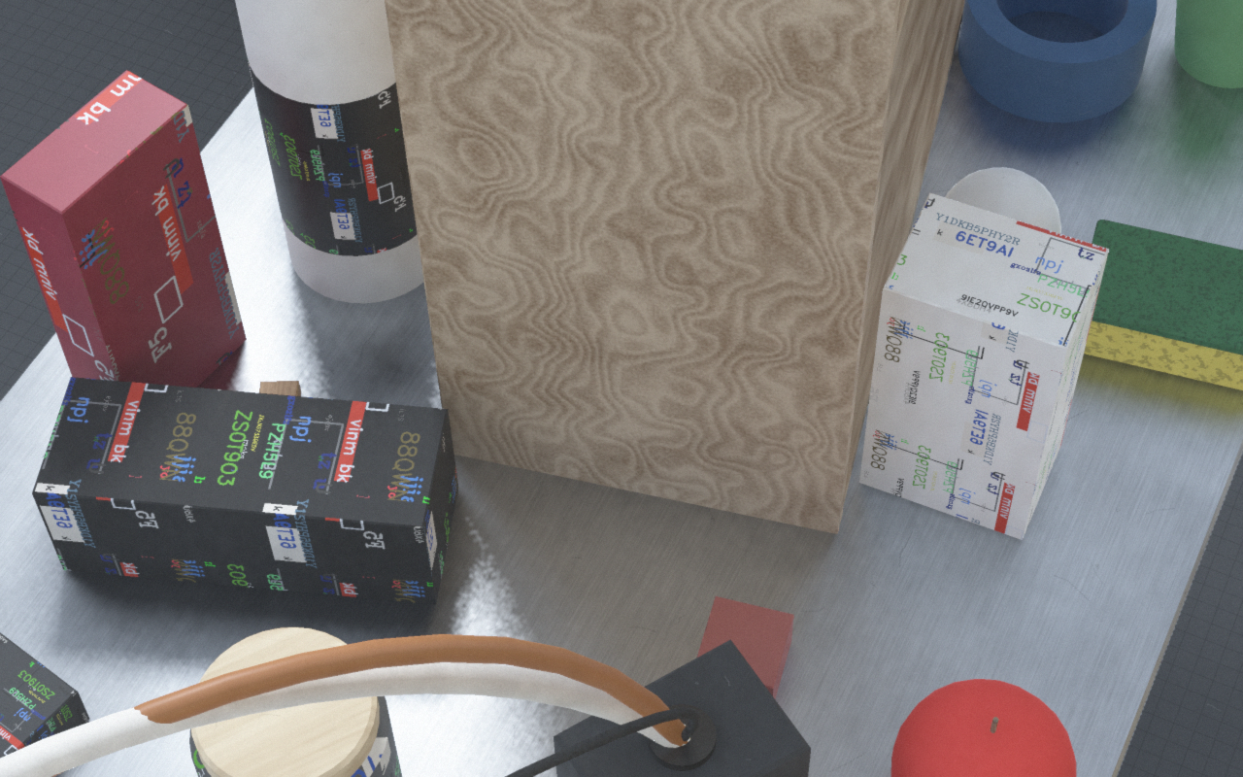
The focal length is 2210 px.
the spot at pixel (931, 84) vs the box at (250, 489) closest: the box at (250, 489)
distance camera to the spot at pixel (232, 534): 1063 mm
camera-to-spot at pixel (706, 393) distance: 1049 mm
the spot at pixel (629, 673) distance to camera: 1069 mm
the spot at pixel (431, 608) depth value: 1093 mm
